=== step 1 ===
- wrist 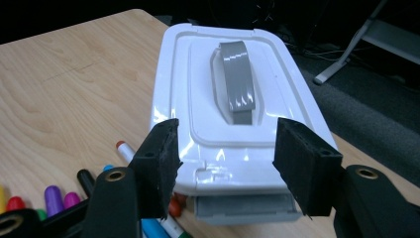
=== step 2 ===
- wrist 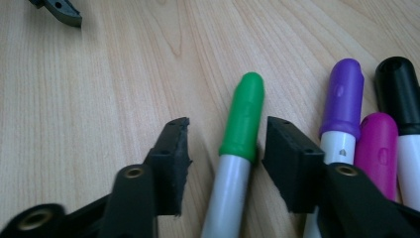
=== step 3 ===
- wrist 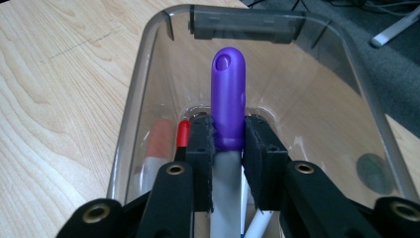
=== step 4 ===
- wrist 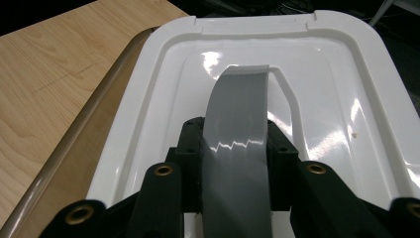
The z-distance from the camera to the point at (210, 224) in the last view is 7.3 cm.
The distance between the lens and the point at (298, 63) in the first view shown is 167.5 cm.
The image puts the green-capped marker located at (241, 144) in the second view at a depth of 9.9 cm.
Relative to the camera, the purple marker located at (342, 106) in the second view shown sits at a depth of 10.4 cm.
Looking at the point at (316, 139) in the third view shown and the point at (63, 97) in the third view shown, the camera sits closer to the point at (316, 139) in the third view shown.
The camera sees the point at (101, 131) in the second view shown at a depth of 11.5 cm.
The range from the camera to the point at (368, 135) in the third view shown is 14.2 cm.
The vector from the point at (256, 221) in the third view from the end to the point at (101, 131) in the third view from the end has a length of 9.1 cm.
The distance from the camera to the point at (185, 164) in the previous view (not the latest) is 7.4 cm.
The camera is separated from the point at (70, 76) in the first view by 39.6 cm.
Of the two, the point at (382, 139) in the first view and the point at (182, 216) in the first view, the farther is the point at (382, 139) in the first view.
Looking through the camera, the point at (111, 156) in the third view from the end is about 11.0 cm away.
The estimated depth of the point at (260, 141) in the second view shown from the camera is 10.9 cm.
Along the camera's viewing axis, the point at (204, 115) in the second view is 11.9 cm out.
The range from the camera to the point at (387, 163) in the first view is 115.9 cm.
